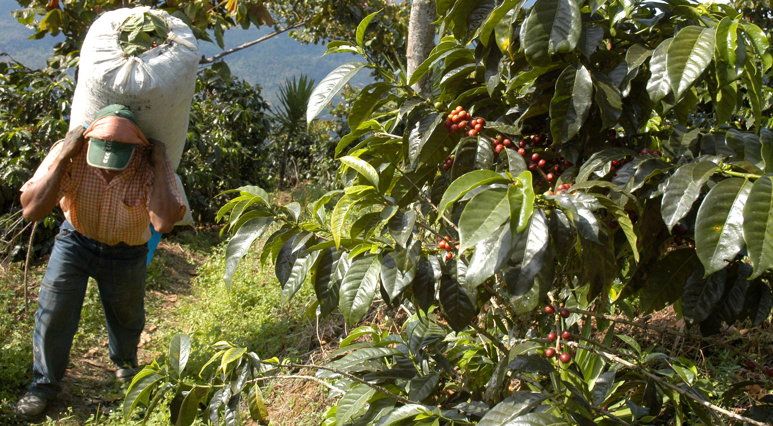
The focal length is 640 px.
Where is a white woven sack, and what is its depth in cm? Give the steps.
Pixel: (141, 80)
Edge pixels: (96, 20), (192, 222)
Apparent size = sqrt((192 - 96)**2 + (222 - 20)**2) = 224 px
Actual size ~ 100.0 cm
Distance = focal length * actual size / apparent size = 640 * 100.0 / 224 = 285.7 cm
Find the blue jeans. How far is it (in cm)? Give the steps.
Pixel: (69, 302)
Edge pixels: (42, 395), (118, 244)
Apparent size = sqrt((118 - 42)**2 + (395 - 244)**2) = 169 px
Actual size ~ 77.1 cm
Distance = focal length * actual size / apparent size = 640 * 77.1 / 169 = 292.0 cm
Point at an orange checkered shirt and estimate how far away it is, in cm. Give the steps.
Pixel: (109, 199)
Edge pixels: (25, 182), (185, 212)
Apparent size = sqrt((185 - 25)**2 + (212 - 182)**2) = 163 px
Actual size ~ 72.2 cm
Distance = focal length * actual size / apparent size = 640 * 72.2 / 163 = 283.5 cm
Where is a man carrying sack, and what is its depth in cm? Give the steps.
Pixel: (97, 241)
Edge pixels: (35, 418), (125, 107)
Apparent size = sqrt((125 - 35)**2 + (418 - 107)**2) = 324 px
Actual size ~ 144.5 cm
Distance = focal length * actual size / apparent size = 640 * 144.5 / 324 = 285.4 cm
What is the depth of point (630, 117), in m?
1.65
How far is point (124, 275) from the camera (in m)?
3.06
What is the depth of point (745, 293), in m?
1.53
